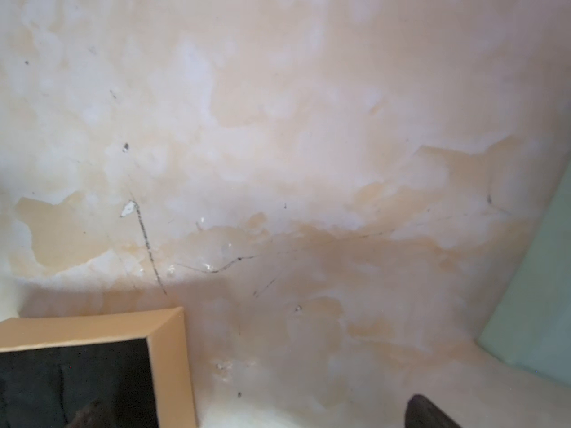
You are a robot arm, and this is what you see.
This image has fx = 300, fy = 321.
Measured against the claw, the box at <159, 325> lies left.
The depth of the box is 9.9 cm.
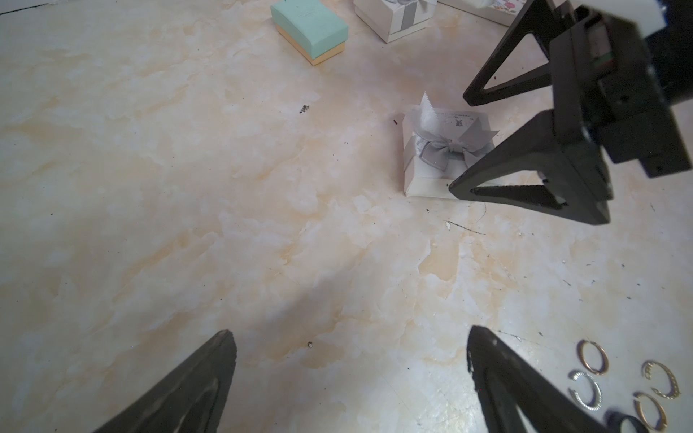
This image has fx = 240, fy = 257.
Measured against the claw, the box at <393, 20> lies right.
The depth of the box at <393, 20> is 29.0 cm.
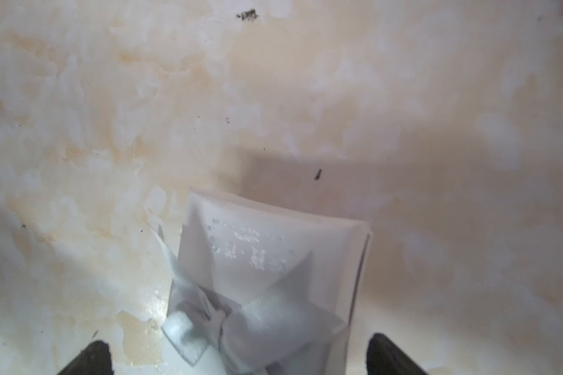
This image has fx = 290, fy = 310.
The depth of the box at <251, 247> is 11.0 cm.
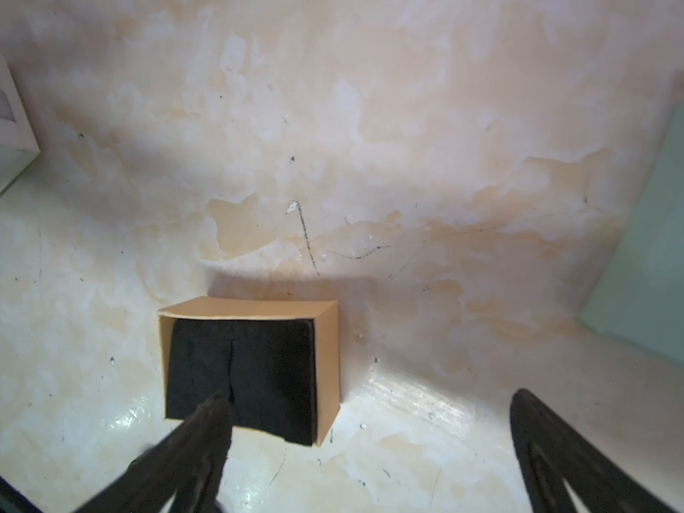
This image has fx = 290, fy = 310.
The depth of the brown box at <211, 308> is 13.2 cm.
